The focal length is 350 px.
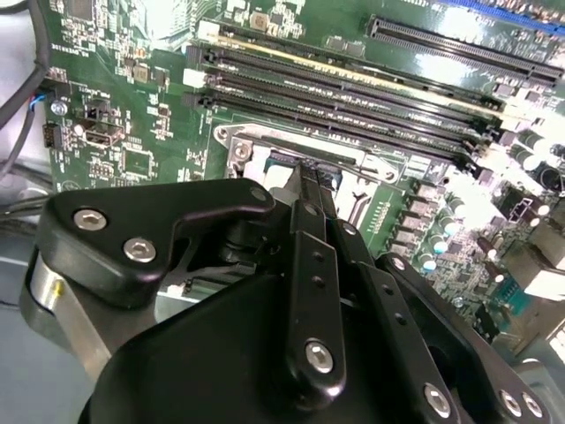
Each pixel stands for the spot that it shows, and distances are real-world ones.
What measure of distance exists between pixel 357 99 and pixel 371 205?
2.48 inches

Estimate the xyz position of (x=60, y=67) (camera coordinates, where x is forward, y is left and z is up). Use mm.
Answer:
(175, 111, 72)

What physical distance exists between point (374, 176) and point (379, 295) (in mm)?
116

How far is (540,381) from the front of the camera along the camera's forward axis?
0.19 meters

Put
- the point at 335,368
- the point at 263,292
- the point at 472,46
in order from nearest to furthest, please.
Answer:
the point at 335,368 → the point at 263,292 → the point at 472,46

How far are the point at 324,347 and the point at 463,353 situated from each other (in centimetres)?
4.8

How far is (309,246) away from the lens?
0.309 ft

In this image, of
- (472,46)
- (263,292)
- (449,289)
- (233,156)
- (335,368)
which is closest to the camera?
(335,368)

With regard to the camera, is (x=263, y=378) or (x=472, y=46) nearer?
(x=263, y=378)

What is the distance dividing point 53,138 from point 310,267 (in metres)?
0.18

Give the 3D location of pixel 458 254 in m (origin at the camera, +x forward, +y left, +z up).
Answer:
(0.220, -0.112, -0.028)

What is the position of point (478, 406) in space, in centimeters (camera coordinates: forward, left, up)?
(7.8, -4.5, -4.4)

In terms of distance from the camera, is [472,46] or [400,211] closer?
[472,46]

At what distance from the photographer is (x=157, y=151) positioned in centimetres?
19.5

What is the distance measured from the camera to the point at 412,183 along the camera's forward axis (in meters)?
0.20

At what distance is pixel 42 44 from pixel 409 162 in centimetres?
18.9

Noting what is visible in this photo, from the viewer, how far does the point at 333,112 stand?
6.91 inches

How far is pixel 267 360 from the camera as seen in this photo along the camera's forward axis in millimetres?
66

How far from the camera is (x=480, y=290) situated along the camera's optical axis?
232mm

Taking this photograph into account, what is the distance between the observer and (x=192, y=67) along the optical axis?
158 mm

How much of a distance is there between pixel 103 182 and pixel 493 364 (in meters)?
0.21

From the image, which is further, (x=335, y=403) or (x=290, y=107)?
(x=290, y=107)

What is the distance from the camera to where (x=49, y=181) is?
0.23m
